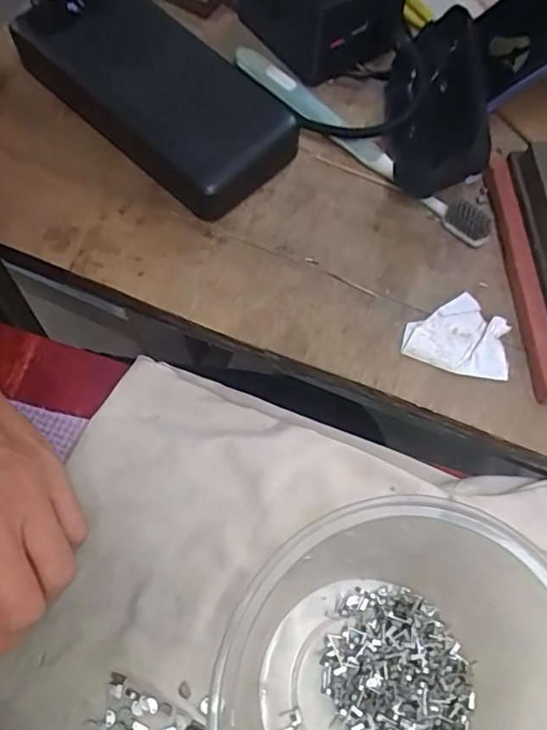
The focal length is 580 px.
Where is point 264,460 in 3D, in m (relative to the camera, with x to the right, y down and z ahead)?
(-0.004, 0.048, 0.288)

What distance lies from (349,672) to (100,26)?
1.183 feet

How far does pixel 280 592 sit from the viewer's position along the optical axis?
0.252m

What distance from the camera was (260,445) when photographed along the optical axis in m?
0.292

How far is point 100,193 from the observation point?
0.331 metres

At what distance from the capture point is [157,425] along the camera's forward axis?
30.1 cm

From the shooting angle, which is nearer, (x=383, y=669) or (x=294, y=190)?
(x=383, y=669)

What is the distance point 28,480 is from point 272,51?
29.3 cm

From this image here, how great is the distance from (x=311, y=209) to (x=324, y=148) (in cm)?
4.6

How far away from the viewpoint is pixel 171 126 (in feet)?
1.071

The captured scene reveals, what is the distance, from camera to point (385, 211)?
0.333m

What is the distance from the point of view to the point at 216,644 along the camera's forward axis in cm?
24.9

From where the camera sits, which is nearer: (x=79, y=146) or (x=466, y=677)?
(x=466, y=677)

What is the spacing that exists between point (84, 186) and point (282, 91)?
12.5 centimetres

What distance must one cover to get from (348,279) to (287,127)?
88 mm

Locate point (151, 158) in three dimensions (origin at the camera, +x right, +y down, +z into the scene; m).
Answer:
(-0.063, -0.107, 0.327)

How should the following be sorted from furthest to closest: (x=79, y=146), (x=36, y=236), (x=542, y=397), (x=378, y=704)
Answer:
(x=79, y=146)
(x=36, y=236)
(x=542, y=397)
(x=378, y=704)

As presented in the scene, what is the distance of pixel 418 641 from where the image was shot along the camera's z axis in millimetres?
258

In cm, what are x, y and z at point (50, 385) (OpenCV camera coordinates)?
(-11.6, 1.2, 31.5)

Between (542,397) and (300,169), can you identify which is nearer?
(542,397)

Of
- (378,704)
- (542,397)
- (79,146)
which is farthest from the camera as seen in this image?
(79,146)

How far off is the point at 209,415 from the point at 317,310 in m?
0.077

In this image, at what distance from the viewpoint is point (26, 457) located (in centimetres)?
24.3
